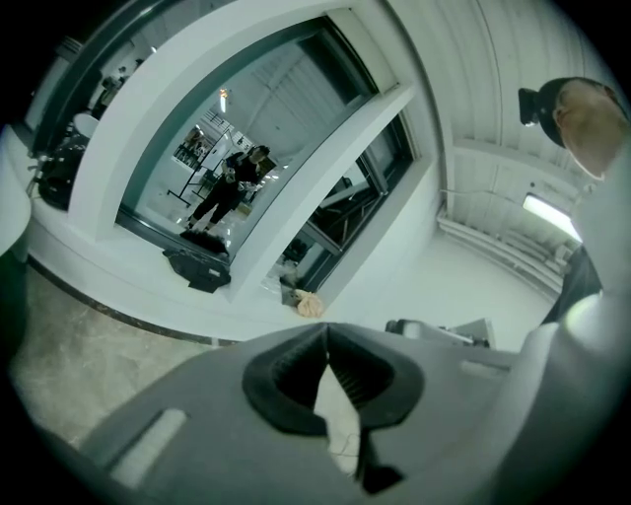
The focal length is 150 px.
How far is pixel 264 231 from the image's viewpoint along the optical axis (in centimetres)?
81.8

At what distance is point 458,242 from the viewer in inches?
74.25

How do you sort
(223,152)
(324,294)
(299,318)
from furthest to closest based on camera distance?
(223,152) → (324,294) → (299,318)

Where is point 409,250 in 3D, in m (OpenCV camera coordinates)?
(1.157, -0.021, 1.760)

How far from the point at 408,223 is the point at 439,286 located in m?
1.278

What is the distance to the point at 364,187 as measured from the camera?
1501 mm

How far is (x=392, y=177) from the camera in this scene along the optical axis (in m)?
1.424

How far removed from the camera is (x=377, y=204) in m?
1.388

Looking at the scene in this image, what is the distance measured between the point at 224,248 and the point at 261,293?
481mm

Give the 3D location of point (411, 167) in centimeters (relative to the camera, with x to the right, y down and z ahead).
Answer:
(98.3, -91.5, 132.8)

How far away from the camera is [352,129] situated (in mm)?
770

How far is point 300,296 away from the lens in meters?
1.234

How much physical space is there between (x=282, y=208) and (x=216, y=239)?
2.135ft

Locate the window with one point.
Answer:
[232,159]

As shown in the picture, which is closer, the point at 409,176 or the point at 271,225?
the point at 271,225

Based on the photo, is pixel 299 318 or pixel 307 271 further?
pixel 307 271

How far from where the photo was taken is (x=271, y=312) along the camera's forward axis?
94.6cm

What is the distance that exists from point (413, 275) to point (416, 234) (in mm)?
819
